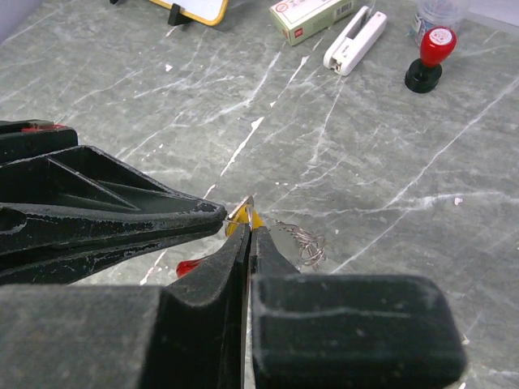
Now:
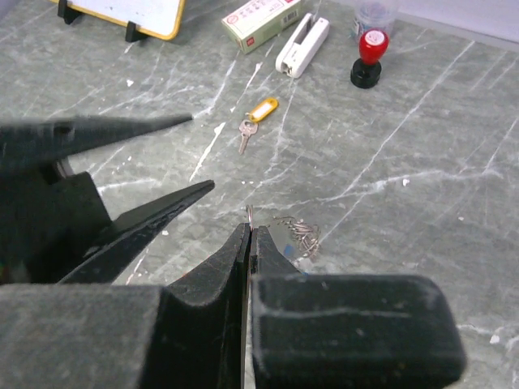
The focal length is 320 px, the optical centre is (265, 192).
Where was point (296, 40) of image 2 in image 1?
[348, 35]
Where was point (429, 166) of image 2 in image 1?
[487, 186]
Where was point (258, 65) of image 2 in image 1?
[304, 58]
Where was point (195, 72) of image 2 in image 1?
[236, 61]
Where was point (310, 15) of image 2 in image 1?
[367, 9]
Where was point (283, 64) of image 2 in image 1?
[332, 59]
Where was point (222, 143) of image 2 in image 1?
[258, 139]
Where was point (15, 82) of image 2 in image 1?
[56, 59]
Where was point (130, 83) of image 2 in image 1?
[168, 67]
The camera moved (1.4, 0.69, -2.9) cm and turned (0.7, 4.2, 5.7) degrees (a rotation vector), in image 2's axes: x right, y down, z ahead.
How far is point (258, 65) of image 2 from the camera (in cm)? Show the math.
In image 1: (304, 58)
Lens distortion: small
Corrected for the turn = (304, 58) rotated by (-0.7, -4.2, -5.7) degrees = (267, 61)
Shift in x = 267 - 258 = 9 px, too small to triangulate
Estimated depth ≈ 48.9 cm
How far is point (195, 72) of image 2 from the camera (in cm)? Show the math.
In image 1: (236, 61)
Lens distortion: small
Corrected for the turn = (236, 61) rotated by (-0.7, -4.2, -5.7) degrees = (200, 69)
Shift in x = 200 - 195 = 5 px, too small to triangulate
Estimated depth ≈ 49.8 cm
